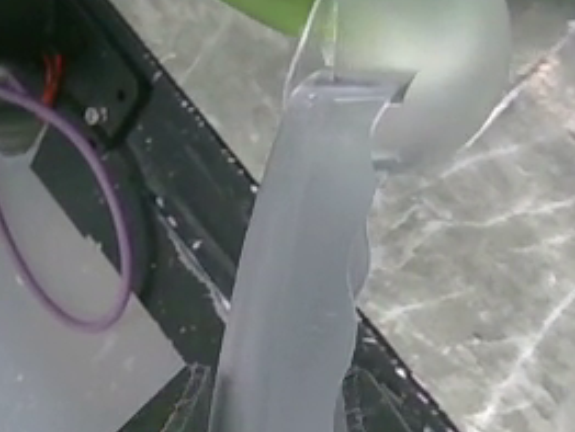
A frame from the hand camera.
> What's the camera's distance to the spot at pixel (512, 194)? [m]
0.382 m
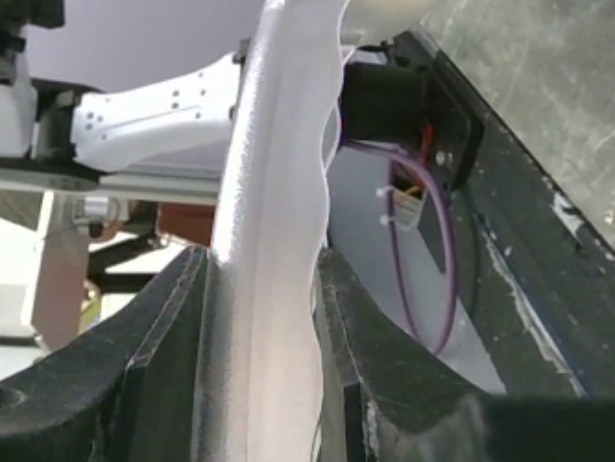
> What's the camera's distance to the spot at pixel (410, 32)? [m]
0.640 m
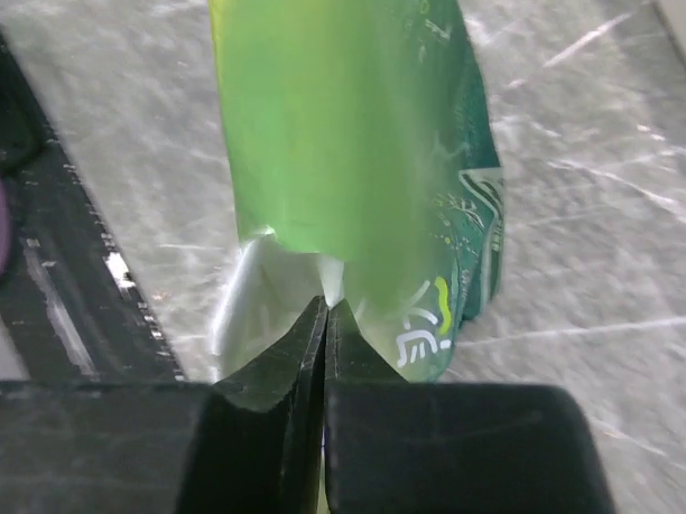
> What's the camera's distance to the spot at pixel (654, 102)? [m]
0.278 m
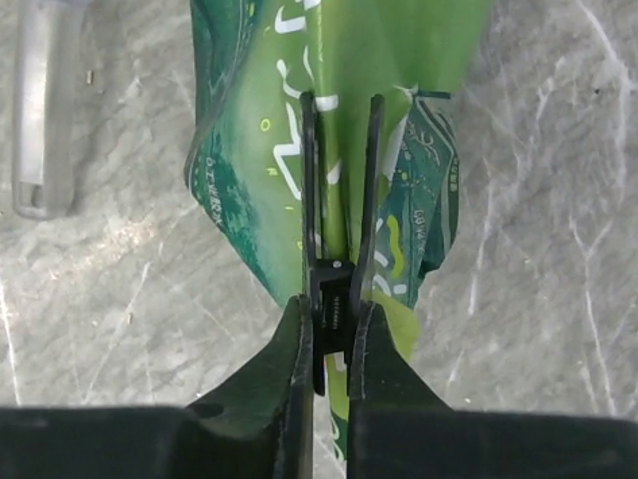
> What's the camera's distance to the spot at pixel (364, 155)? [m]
0.136 m
